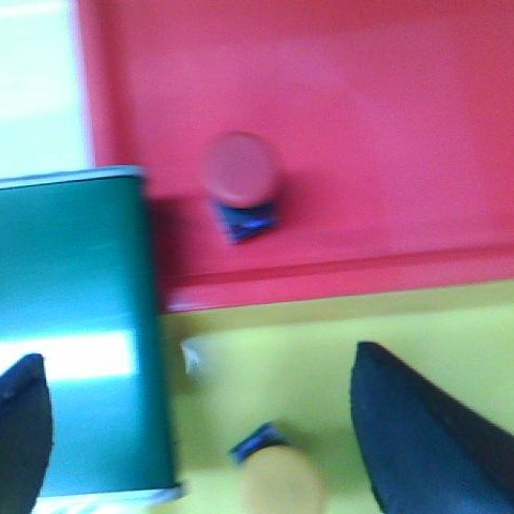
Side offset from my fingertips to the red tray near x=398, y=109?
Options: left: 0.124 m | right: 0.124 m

right: 0.124 m

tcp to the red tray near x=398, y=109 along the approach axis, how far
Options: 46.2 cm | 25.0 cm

25.0 cm

